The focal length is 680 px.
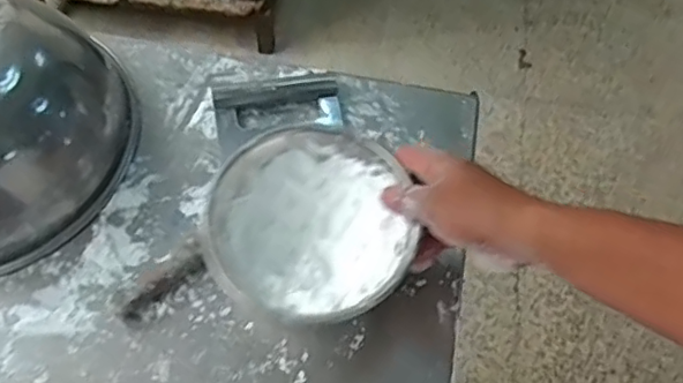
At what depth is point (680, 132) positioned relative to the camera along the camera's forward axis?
5.920 feet

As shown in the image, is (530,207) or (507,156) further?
(507,156)

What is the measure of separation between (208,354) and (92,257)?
0.14 m

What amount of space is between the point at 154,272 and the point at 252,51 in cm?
141.7

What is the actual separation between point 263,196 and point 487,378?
101.1cm

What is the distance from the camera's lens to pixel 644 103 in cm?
184.1

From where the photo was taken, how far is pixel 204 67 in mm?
718

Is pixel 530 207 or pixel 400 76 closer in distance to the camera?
pixel 530 207

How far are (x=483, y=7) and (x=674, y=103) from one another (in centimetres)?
58.8

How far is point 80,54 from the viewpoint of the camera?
658 mm

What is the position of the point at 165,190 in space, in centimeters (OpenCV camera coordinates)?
(-16.6, -0.1, 63.6)

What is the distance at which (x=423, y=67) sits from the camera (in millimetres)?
1883

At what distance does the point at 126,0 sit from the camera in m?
1.79

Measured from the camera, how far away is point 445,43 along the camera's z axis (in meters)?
1.91

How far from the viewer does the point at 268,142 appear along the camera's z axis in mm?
568

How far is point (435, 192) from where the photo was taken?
1.668 ft

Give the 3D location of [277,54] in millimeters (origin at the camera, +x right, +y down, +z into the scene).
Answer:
(-179, -381, 1882)

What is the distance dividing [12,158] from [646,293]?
1.785ft

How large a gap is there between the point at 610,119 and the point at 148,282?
1546 mm

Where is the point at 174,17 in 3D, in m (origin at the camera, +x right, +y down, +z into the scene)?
(-0.451, -0.469, 1.825)

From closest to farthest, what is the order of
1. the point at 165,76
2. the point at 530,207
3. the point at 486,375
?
the point at 530,207
the point at 165,76
the point at 486,375

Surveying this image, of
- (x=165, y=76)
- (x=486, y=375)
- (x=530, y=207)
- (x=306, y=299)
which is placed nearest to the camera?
(x=530, y=207)
